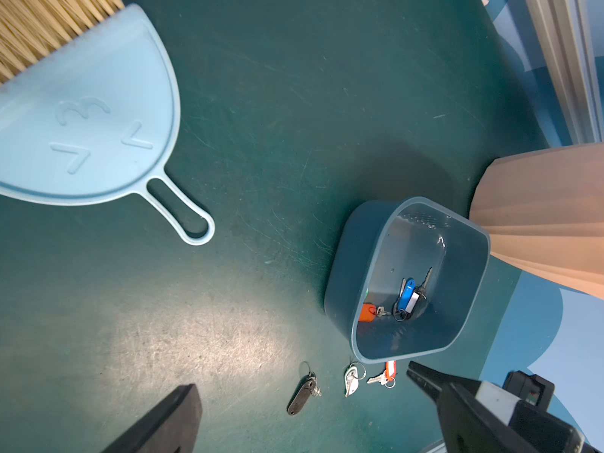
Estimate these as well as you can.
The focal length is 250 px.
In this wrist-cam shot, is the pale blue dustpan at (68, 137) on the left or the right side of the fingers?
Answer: Left
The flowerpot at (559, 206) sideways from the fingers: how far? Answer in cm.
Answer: 29.5 centimetres to the right
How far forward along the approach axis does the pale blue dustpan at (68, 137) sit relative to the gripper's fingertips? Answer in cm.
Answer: 8.7 centimetres
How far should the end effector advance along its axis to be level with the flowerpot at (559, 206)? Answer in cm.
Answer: 23.4 centimetres
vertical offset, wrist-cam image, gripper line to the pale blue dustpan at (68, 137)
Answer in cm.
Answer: 7.3 centimetres up
